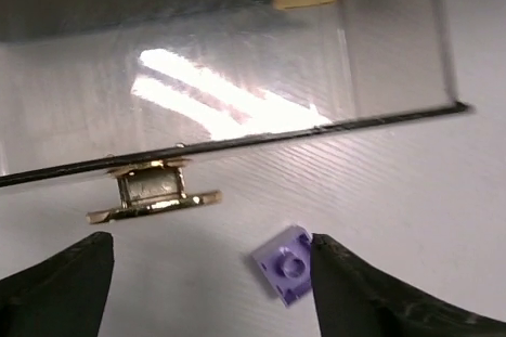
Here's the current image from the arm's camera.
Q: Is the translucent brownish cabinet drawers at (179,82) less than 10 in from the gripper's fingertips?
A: Yes
